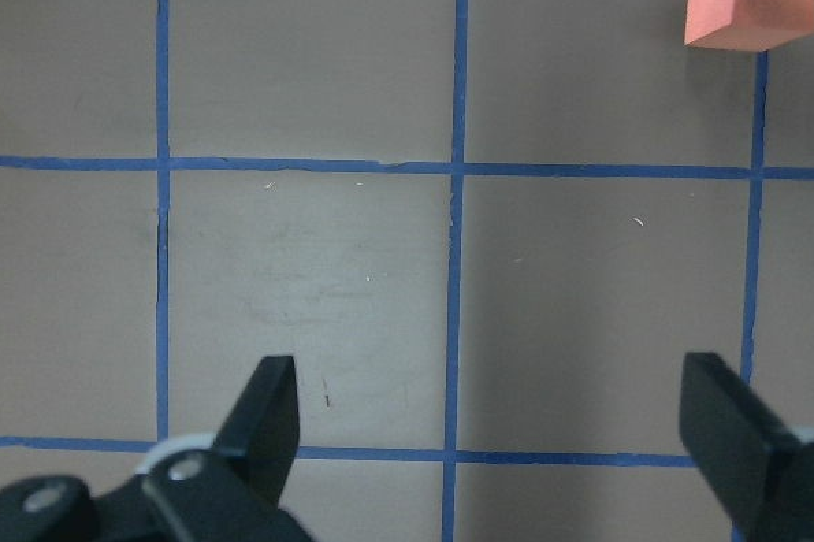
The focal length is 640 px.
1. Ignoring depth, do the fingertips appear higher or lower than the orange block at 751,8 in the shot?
lower
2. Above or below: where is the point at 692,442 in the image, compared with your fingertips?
below
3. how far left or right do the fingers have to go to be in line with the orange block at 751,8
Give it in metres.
right: 0.180
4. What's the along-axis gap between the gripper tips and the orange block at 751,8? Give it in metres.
0.282
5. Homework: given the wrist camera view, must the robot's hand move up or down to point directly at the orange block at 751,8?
up
